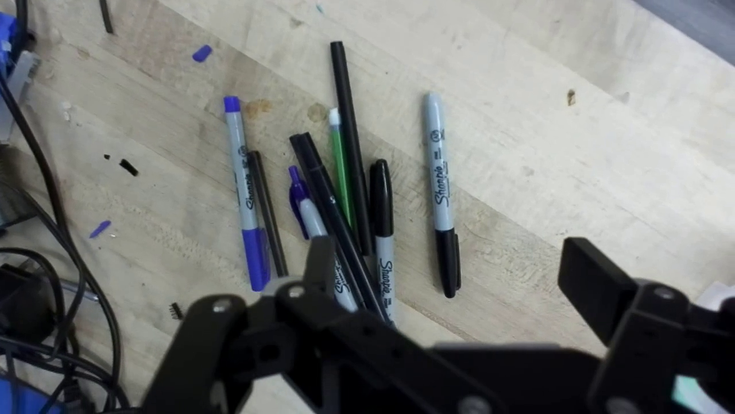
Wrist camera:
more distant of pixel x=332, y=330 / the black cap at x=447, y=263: The black cap at x=447, y=263
